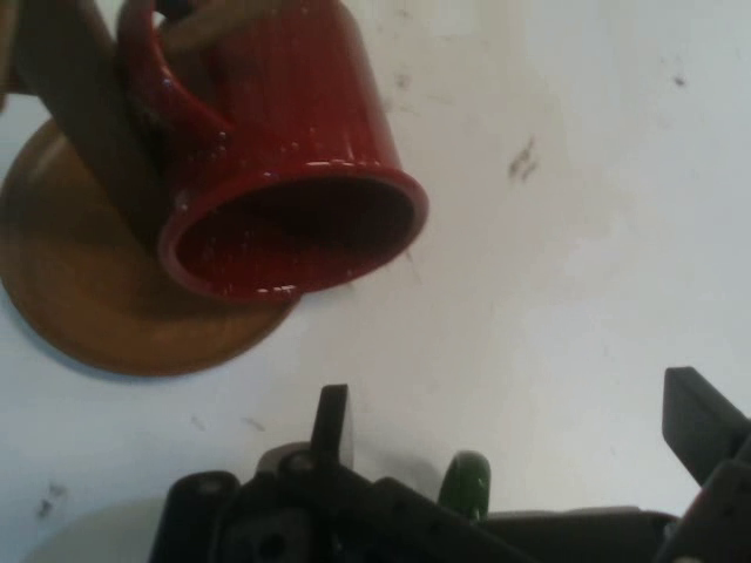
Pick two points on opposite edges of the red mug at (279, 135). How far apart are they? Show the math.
Real size ~ 8.0 cm
Opposite edges: (162, 159), (384, 114)
Apparent size = sqrt((384 - 162)**2 + (159 - 114)**2) = 227 px
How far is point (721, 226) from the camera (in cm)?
37.8
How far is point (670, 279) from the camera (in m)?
0.367
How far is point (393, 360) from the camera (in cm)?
34.0
